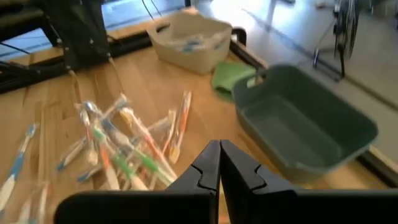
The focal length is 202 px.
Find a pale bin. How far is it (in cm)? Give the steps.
Position in the image: (188, 38)
Endpoints: (151, 26), (227, 53)
Span in the image = sqrt((227 - 151)^2 + (53 - 26)^2) = 81 px
True span ≈ 21.8 cm
Depth = focal length * true span / span in the image = 202 * 21.8 / 81 = 54.4 cm
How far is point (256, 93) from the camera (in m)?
0.40
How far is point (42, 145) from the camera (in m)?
0.40
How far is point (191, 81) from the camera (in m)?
0.49
